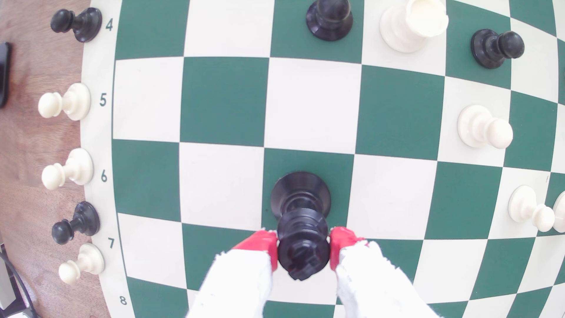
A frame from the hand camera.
depth from camera for the surface at column 33, row 189 -> approx. 6.3 inches
How far do you reckon the surface at column 113, row 302 is from the surface at column 543, row 279? -> approx. 10.4 inches
Distance of the surface at column 543, row 279 from the lens? -> approx. 6.3 inches
